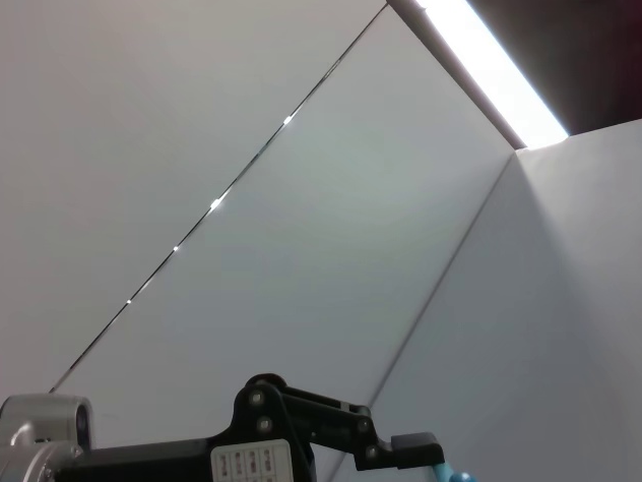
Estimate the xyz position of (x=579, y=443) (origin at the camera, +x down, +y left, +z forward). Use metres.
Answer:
(0.202, -0.258, 0.617)

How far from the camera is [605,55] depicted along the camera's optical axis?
2505 millimetres

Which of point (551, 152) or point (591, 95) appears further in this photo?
point (591, 95)

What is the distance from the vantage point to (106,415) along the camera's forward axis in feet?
2.332

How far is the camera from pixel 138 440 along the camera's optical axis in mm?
724

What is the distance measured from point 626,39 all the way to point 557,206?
185.9 centimetres

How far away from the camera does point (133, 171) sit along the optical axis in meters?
0.765

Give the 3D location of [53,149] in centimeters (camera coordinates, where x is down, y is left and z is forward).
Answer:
(-10.5, 30.8, 71.8)

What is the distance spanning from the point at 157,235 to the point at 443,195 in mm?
482

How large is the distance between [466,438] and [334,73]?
1.825 ft

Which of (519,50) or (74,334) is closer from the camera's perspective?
(74,334)

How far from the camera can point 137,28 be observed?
2.578ft

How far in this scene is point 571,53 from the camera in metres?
2.581

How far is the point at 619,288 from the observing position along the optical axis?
0.727m

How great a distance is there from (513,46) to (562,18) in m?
0.254

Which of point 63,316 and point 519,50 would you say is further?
point 519,50

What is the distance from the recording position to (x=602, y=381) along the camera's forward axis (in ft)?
2.134

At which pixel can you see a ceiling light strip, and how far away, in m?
[492,68], 2.594 m
